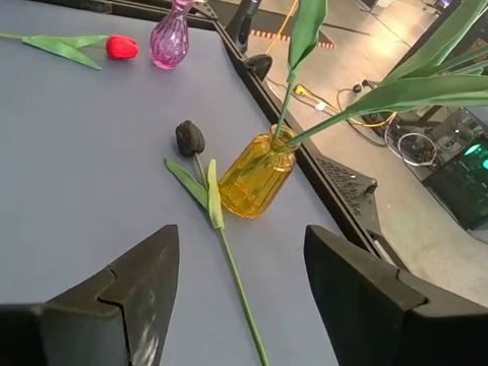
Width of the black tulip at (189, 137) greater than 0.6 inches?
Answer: yes
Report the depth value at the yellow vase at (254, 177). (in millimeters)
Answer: 368 millimeters
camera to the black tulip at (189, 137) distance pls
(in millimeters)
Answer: 410 millimeters
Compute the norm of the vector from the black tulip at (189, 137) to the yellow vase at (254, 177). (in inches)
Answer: 3.9 inches
